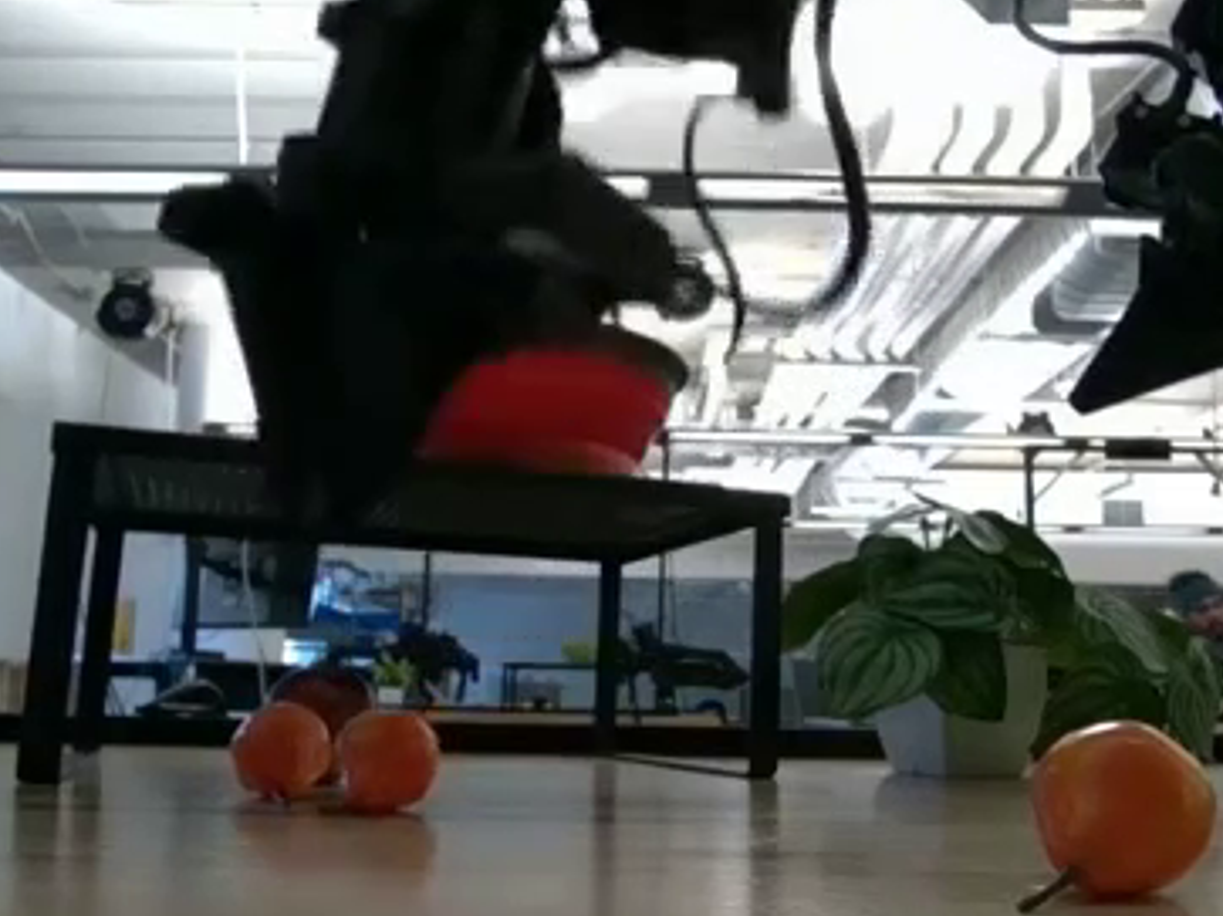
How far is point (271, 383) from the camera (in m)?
0.33
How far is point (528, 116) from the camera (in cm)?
33.6
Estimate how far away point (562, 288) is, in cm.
36.4
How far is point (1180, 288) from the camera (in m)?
0.49
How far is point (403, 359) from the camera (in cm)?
30.6
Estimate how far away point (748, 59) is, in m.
0.32
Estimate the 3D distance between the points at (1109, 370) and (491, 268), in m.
0.34
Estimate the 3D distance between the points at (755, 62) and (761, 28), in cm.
1.6
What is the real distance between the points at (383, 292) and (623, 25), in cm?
11.1
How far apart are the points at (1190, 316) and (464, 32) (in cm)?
35.4
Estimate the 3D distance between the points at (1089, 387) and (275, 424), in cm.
37.9
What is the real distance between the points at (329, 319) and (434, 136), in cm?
6.7
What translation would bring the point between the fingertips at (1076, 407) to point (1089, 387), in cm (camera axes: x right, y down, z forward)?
0.3, -0.8, -0.8
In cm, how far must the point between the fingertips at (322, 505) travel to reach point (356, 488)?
2.1
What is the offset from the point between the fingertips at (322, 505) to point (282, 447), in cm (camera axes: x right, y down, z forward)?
-1.3, -1.7, 0.2
